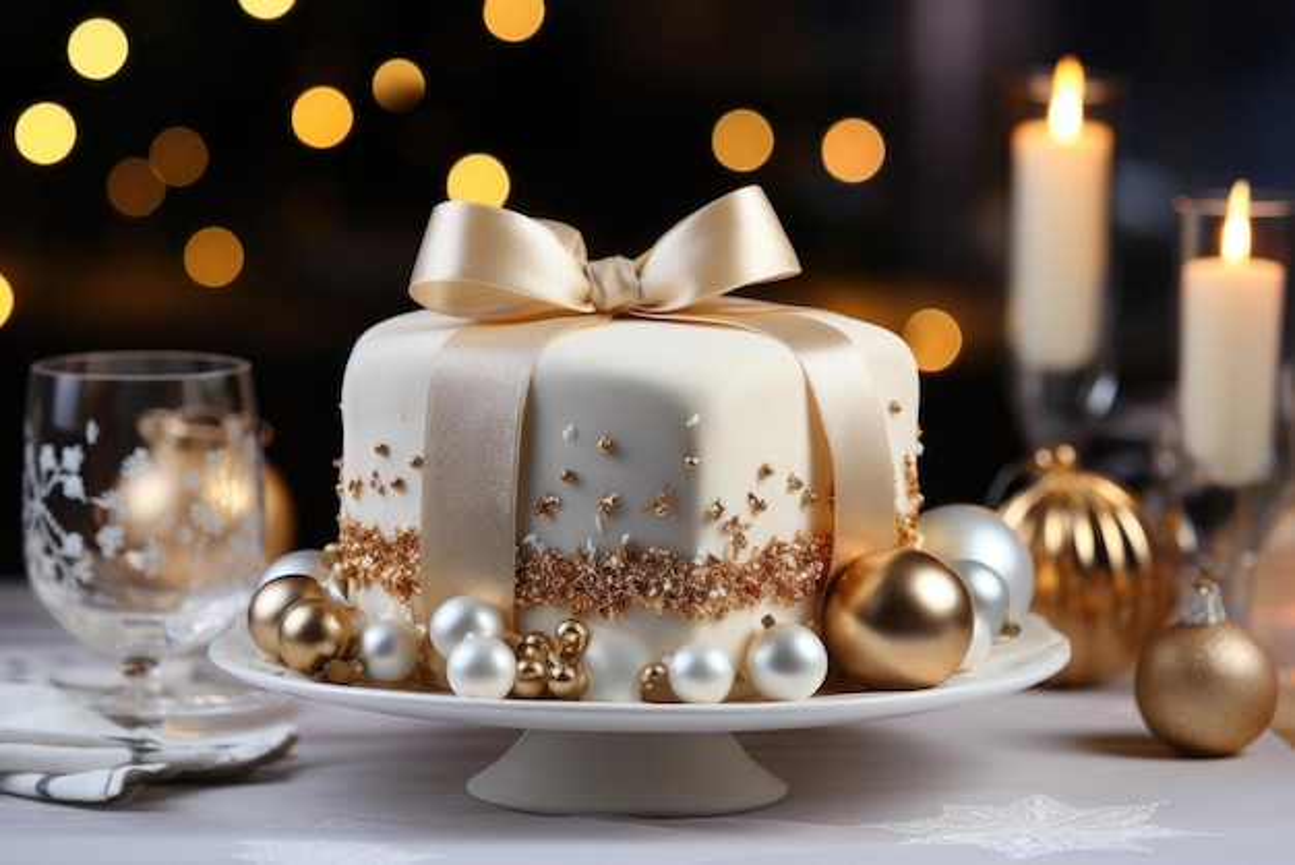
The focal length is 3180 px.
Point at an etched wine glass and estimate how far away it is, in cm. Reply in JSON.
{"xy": [143, 518], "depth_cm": 120.6}
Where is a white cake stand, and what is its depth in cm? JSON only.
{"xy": [652, 733], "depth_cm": 111.0}
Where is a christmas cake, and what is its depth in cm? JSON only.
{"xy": [619, 450], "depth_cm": 106.8}
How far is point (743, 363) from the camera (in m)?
1.071
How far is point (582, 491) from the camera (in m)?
1.073
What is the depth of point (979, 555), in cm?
119.7
